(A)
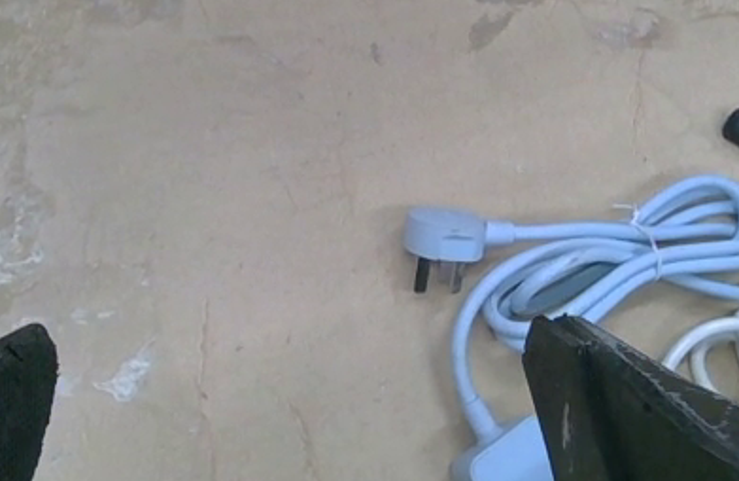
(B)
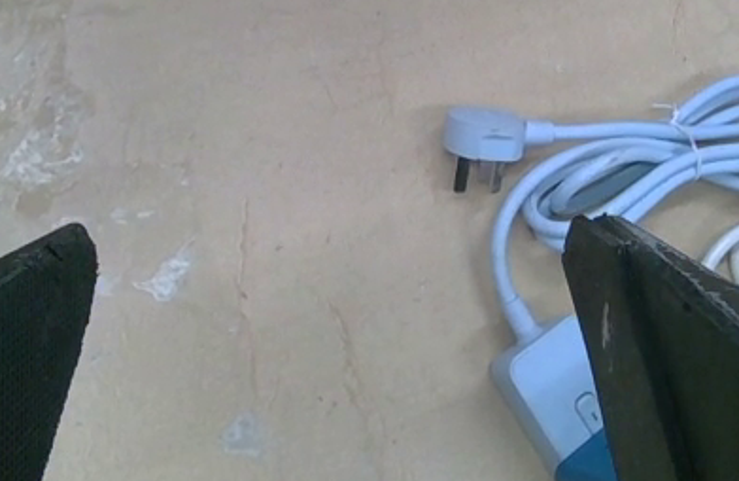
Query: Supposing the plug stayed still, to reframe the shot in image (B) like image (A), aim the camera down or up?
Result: Up
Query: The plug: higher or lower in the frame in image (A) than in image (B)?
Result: Lower
